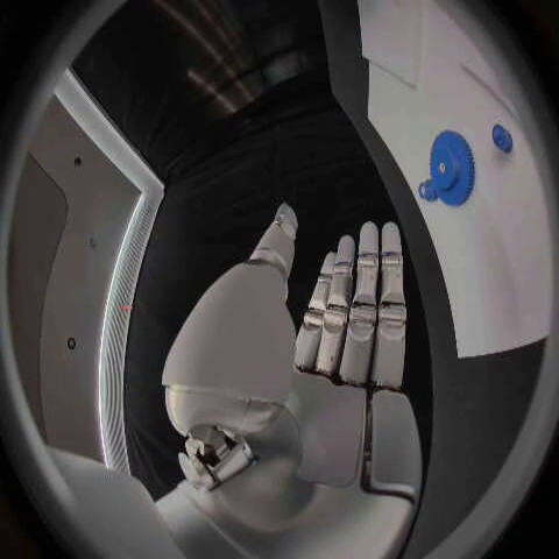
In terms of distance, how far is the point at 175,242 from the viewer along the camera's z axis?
1.01 meters

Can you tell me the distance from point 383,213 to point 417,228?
21.92 inches

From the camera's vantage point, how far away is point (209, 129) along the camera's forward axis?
101.7 centimetres

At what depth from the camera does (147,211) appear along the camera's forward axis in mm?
1184

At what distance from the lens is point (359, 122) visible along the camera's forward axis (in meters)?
0.28

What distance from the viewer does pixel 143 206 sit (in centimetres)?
114.7

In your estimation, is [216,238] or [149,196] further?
[149,196]

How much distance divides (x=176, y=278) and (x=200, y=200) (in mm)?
497

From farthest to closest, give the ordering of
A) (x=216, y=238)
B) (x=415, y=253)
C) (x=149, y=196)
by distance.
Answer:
1. (x=149, y=196)
2. (x=216, y=238)
3. (x=415, y=253)

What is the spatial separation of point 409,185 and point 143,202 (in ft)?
6.18

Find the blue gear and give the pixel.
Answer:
[452, 169]

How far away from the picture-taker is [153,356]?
79.0 centimetres

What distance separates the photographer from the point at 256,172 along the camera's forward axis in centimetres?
92.7

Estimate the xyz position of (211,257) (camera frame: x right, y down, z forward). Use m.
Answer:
(-0.394, -0.101, 0.847)

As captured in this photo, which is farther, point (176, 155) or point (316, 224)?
point (176, 155)

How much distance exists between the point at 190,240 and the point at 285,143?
832 mm

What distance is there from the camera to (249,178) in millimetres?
931

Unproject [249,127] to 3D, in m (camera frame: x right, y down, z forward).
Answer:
(-0.250, -0.990, 1.044)
